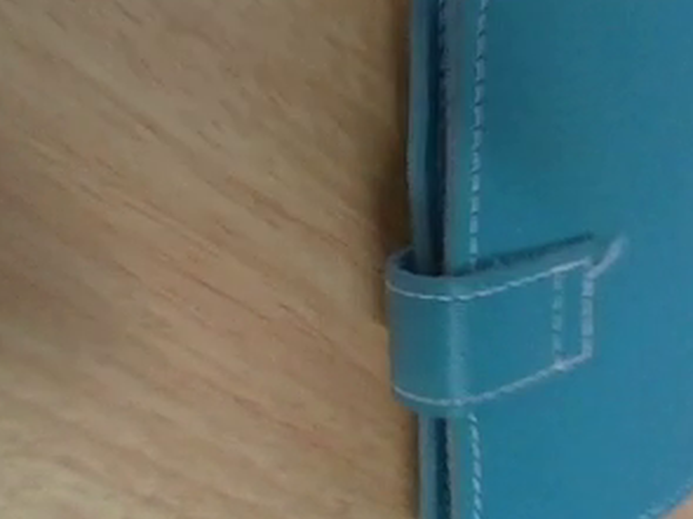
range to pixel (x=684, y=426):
17.3 centimeters.
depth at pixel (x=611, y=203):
14.2 centimeters.
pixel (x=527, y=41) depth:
12.3 centimeters.
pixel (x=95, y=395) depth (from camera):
12.7 centimeters.
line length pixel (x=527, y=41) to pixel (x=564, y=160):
1.9 centimeters.
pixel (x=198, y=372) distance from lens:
13.5 centimeters.
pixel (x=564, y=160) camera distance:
13.3 centimeters.
